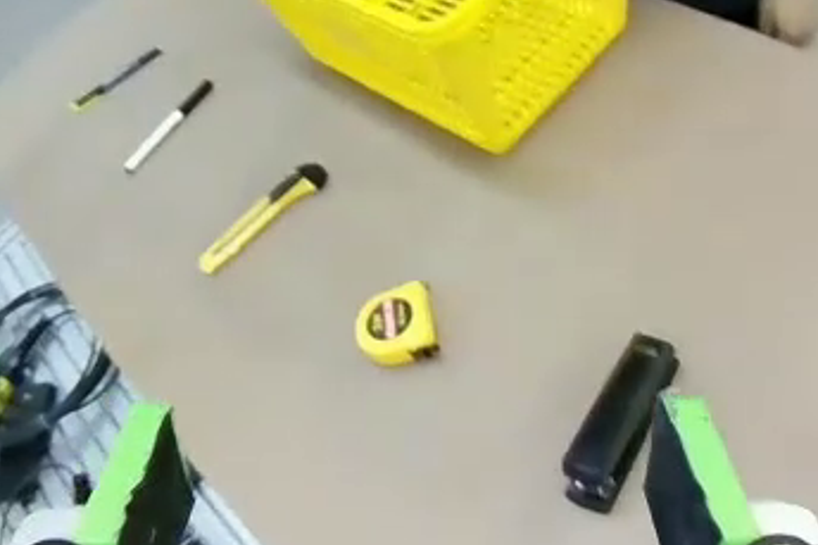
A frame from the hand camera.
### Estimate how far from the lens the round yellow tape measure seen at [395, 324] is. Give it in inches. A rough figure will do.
25 inches.

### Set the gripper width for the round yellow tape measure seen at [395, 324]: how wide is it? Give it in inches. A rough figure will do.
2 inches.

